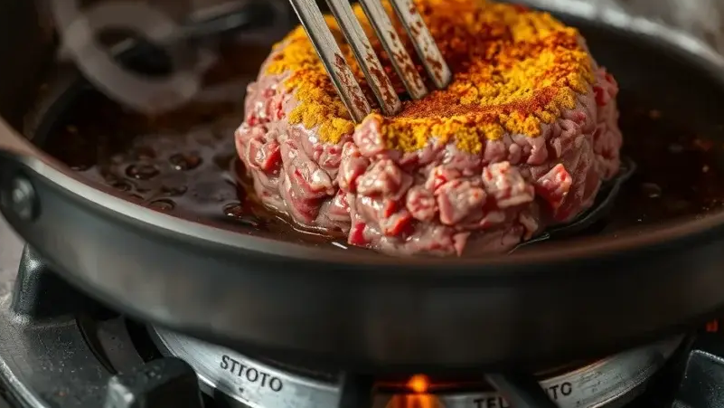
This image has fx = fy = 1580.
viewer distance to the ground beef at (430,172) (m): 0.481
